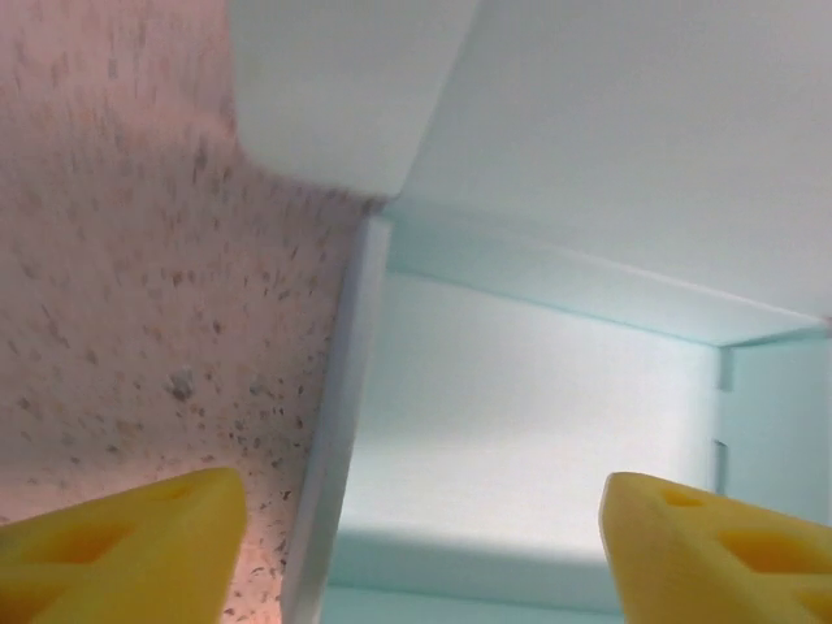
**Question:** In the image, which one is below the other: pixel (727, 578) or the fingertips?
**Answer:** pixel (727, 578)

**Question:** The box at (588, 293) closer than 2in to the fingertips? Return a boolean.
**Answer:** false

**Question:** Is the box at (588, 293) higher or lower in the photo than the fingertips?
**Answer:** higher

